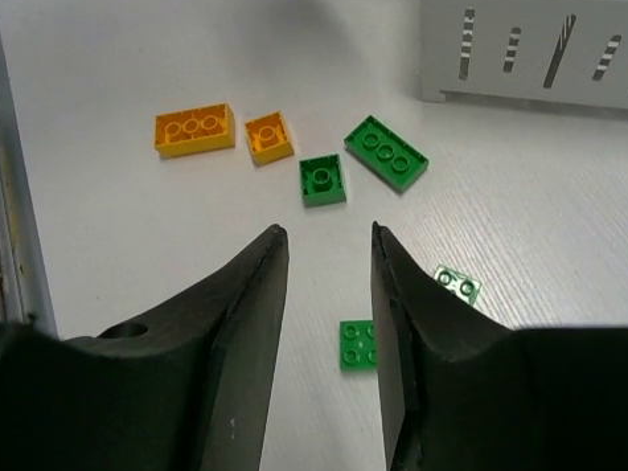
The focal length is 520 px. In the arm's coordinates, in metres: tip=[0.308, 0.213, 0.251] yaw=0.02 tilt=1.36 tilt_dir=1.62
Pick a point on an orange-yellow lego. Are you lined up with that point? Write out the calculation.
Orange-yellow lego: at (205, 128)
Spot straight below the gripper: (380, 357)
Error right in the picture ~ -0.140 m
Error up in the picture ~ 0.180 m
Picture right, in the arm's axes = (cos(yaw), sin(yaw)) = (cos(0.02), sin(0.02)) = (1.000, 0.020)
Picture up, in the arm's axes = (-sin(yaw), cos(yaw)) = (-0.020, 1.000)
Move = error right * picture right + error up * picture up = -0.140 * (1.000, 0.020) + 0.180 * (-0.020, 1.000) = (-0.144, 0.177) m
Target = tip + move = (0.308, 0.213) + (-0.144, 0.177) = (0.164, 0.390) m
Distance to move = sqrt((-0.144)**2 + 0.177**2) = 0.228 m
Lined up (within 0.02 m)? 0.228 >= 0.02, so no
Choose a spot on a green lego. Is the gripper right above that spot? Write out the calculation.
Green lego: at (393, 159)
Spot straight below the gripper: (380, 357)
Error right in the picture ~ 0.014 m
Error up in the picture ~ 0.146 m
Picture right, in the arm's axes = (cos(yaw), sin(yaw)) = (cos(0.02), sin(0.02)) = (1.000, 0.020)
Picture up, in the arm's axes = (-sin(yaw), cos(yaw)) = (-0.020, 1.000)
Move = error right * picture right + error up * picture up = 0.014 * (1.000, 0.020) + 0.146 * (-0.020, 1.000) = (0.011, 0.146) m
Target = tip + move = (0.308, 0.213) + (0.011, 0.146) = (0.319, 0.359) m
Distance to move = sqrt(0.011**2 + 0.146**2) = 0.146 m
Lined up (within 0.02 m)? 0.146 >= 0.02, so no
